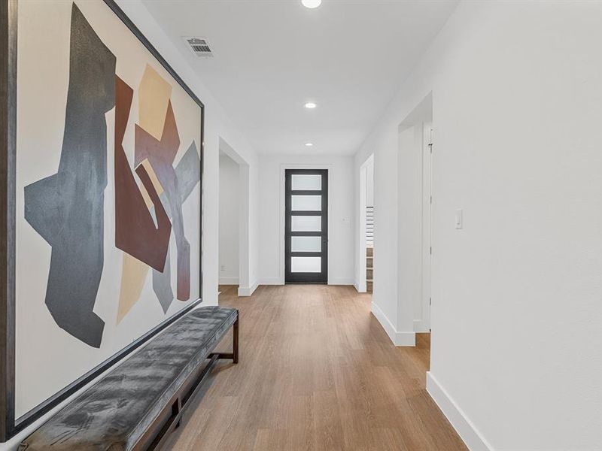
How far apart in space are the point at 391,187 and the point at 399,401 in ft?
7.15

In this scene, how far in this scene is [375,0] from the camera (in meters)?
2.08

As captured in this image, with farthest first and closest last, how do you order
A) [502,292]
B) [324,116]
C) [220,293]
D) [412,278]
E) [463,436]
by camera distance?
[220,293], [324,116], [412,278], [463,436], [502,292]

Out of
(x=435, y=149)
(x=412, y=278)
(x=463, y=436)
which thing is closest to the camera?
(x=463, y=436)

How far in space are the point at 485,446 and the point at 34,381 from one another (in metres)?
1.99

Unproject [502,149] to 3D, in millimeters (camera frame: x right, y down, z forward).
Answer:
(922, -346, 1604)

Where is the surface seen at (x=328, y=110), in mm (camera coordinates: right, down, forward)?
(323, -1352, 4136)

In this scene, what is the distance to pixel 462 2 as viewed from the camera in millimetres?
2038

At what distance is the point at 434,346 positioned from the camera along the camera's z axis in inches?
98.2

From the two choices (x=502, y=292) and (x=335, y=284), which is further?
(x=335, y=284)

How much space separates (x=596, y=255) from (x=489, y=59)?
1118 millimetres

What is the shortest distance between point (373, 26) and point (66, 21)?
1761 mm

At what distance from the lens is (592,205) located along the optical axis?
1.08 meters

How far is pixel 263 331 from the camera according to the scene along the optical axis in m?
4.03

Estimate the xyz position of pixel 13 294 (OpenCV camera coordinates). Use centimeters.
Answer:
(-96, 23, 119)

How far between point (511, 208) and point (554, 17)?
2.39ft

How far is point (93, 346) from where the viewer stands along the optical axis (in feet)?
5.41

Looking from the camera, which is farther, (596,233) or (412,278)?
(412,278)

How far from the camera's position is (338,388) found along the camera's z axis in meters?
2.60

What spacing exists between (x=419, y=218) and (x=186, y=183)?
2.41 meters

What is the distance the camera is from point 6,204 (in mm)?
1169

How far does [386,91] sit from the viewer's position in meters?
3.52

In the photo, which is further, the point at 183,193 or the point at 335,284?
the point at 335,284
